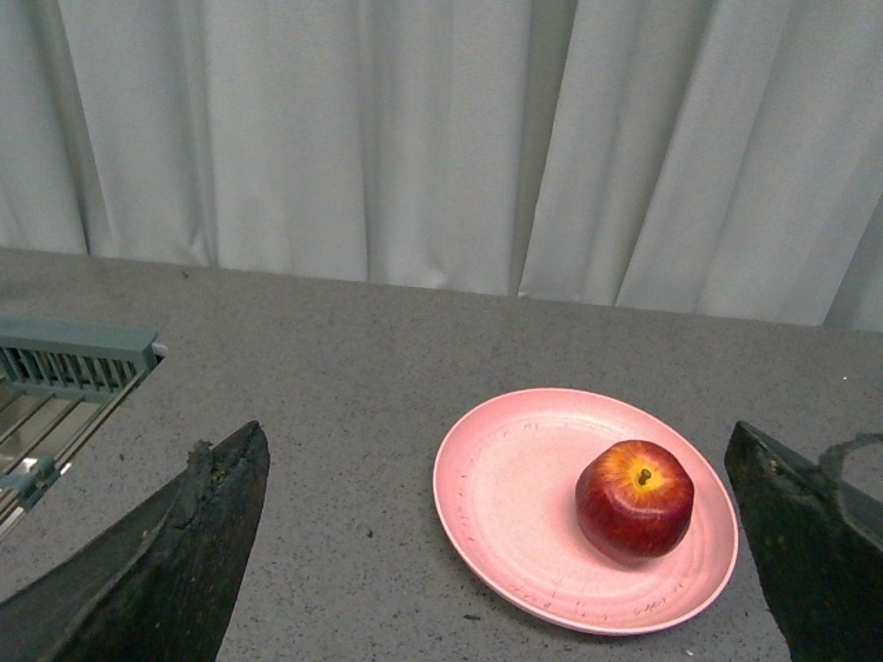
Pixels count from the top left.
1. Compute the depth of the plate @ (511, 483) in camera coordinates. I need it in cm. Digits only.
45.5
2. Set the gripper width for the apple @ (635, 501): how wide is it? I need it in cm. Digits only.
8.2
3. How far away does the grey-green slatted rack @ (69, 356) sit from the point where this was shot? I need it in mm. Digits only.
615
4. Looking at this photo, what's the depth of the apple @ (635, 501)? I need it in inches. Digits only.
14.2
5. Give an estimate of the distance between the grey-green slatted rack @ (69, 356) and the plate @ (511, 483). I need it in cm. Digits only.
51.3
